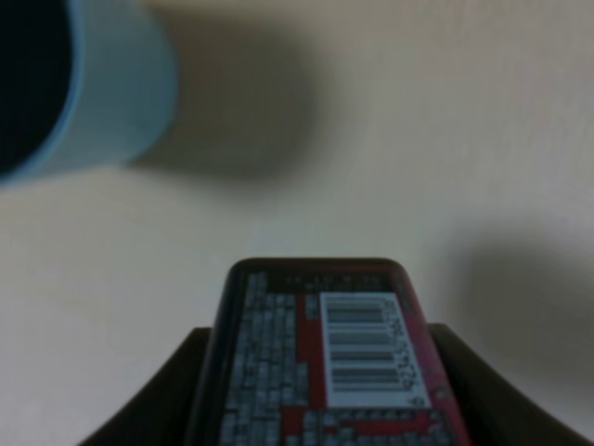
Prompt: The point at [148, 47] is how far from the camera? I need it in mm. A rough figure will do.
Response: 187

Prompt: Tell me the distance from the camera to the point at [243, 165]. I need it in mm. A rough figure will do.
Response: 239

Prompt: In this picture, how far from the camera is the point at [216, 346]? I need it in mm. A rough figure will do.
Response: 100

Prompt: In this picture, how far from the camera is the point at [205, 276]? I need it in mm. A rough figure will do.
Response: 249

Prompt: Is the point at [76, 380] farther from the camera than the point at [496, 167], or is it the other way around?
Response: point at [496, 167]

